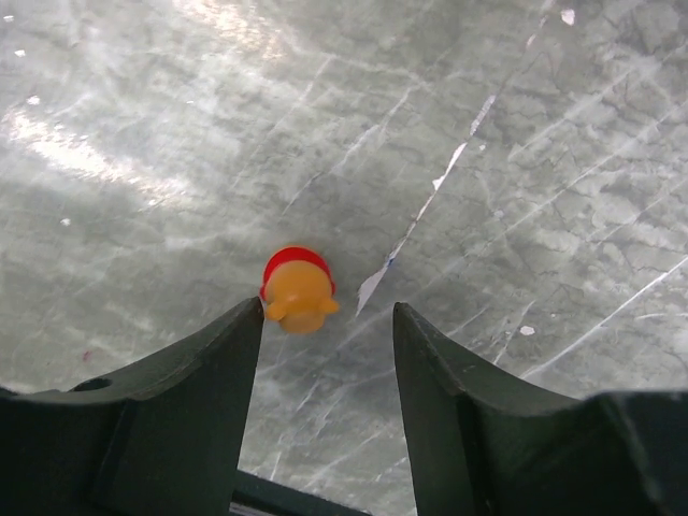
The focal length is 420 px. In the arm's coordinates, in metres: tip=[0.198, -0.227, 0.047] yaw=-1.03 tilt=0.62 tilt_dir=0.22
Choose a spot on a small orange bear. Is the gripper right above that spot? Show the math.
Small orange bear: at (297, 290)
Going straight down, the gripper lands at: (325, 310)
Offset right in the image: about -0.010 m
Offset up in the image: about 0.010 m
Image right, in the arm's axes = (cos(yaw), sin(yaw)) = (cos(-1.03), sin(-1.03)) = (0.515, -0.857)
Image up, in the arm's axes = (-sin(yaw), cos(yaw)) = (0.857, 0.515)
Move = offset right * image right + offset up * image up = -0.010 * (0.515, -0.857) + 0.010 * (0.857, 0.515) = (0.003, 0.014) m
Goal = tip + move = (0.198, -0.227) + (0.003, 0.014) = (0.201, -0.213) m
Distance to move = sqrt(0.003^2 + 0.014^2) = 0.014 m
Lined up (within 0.02 m)? 0.014 < 0.02, so yes
